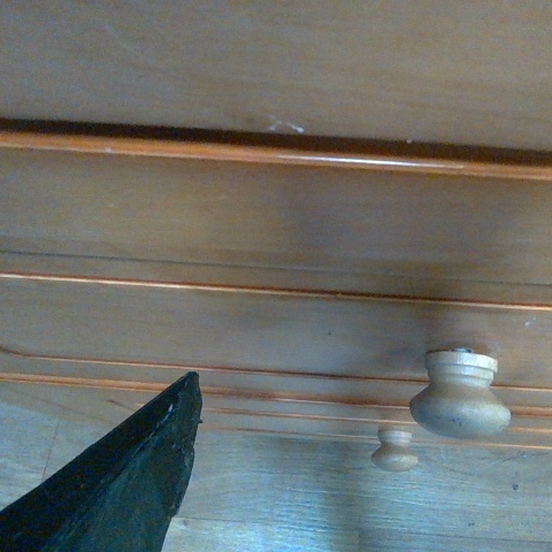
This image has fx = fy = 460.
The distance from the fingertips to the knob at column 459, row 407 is 19mm.
